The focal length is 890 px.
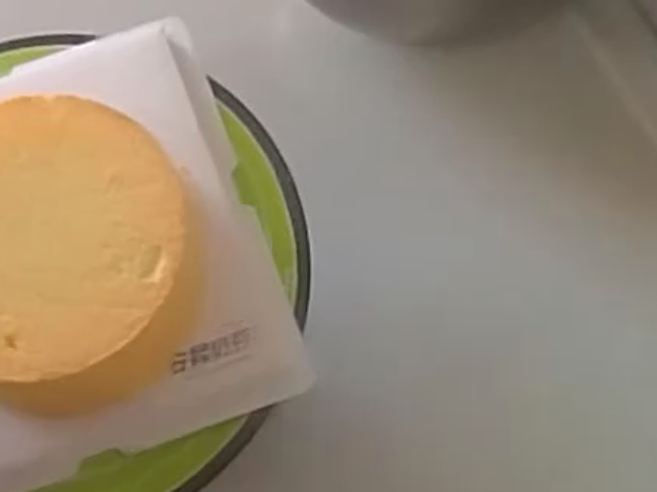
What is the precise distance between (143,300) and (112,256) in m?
0.026

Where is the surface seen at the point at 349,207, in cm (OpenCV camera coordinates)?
(1.6, -3.2, 73.6)

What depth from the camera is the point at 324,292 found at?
2.434 ft

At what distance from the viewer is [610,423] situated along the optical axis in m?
0.706

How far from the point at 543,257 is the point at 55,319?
0.446 m

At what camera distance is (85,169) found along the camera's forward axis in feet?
1.373

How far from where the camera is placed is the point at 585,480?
69.6 cm

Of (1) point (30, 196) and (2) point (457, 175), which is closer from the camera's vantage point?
(1) point (30, 196)

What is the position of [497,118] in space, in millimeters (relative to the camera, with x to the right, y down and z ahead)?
(132, -101, 712)

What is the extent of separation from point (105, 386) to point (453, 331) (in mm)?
359

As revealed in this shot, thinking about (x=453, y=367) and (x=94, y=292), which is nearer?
(x=94, y=292)

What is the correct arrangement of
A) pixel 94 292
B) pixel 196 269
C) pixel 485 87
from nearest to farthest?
1. pixel 94 292
2. pixel 196 269
3. pixel 485 87

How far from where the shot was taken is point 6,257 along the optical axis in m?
0.407

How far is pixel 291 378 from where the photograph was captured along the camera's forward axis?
1.550ft

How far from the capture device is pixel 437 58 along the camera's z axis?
0.699m

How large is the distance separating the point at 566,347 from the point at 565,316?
2.4 centimetres

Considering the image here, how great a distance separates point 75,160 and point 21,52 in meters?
0.149

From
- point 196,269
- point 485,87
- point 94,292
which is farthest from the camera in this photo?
point 485,87

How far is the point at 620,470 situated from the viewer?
2.271 feet

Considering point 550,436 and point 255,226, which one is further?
point 550,436

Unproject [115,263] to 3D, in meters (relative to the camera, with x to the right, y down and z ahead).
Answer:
(-0.099, 0.008, 0.407)

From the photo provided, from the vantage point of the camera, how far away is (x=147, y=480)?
1.526 ft

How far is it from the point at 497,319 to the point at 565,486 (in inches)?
5.35
